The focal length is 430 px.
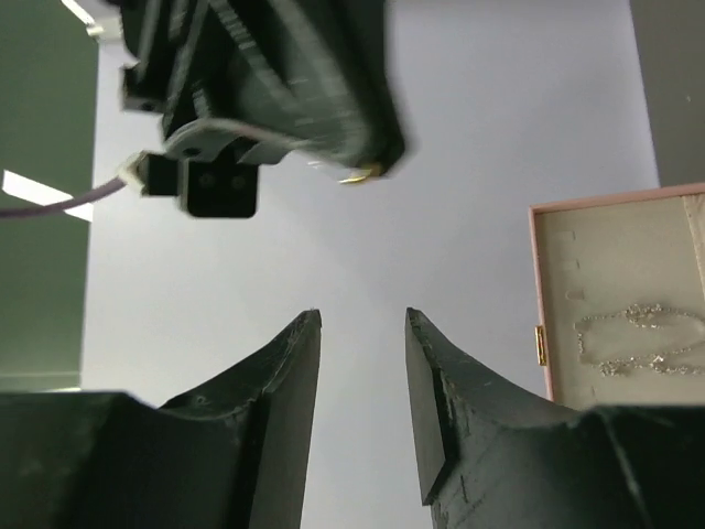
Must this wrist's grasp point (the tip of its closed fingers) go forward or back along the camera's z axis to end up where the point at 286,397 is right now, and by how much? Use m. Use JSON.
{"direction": "back", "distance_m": 0.062}

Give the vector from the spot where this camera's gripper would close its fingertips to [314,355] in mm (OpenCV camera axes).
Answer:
(-14, 9, -16)

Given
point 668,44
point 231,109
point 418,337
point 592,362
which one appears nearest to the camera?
point 418,337

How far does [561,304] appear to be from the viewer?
348 millimetres

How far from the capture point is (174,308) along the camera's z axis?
2.437ft

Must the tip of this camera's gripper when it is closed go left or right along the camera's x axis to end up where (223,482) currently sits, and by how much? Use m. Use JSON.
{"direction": "left", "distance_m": 0.019}

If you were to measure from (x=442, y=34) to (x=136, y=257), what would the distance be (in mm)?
665

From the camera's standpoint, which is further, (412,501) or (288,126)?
(412,501)

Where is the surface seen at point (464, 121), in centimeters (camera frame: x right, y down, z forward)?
(17.2, -23.3, 69.6)

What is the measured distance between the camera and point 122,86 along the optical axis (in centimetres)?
17.8

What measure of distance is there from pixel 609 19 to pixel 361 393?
0.710m

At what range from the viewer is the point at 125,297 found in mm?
765

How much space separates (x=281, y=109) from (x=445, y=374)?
0.301ft

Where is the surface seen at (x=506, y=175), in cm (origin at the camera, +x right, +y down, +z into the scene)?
(23.1, -13.9, 67.0)

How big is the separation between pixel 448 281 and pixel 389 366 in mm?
158

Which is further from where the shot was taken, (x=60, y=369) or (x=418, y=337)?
(x=60, y=369)

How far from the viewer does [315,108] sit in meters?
0.116

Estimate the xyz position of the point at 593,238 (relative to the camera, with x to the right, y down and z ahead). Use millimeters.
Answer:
(192, -22, 349)

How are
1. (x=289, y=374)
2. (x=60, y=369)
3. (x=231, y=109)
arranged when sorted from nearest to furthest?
(x=289, y=374) → (x=231, y=109) → (x=60, y=369)

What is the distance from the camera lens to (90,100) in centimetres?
92.5

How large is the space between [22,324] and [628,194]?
101.2 centimetres

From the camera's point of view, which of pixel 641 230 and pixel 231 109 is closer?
pixel 231 109

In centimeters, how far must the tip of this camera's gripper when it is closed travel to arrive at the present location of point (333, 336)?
54.4

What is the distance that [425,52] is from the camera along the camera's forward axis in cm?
72.8

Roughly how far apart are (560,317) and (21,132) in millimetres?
1167

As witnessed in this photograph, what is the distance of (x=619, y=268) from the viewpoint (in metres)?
0.340

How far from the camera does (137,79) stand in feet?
0.587
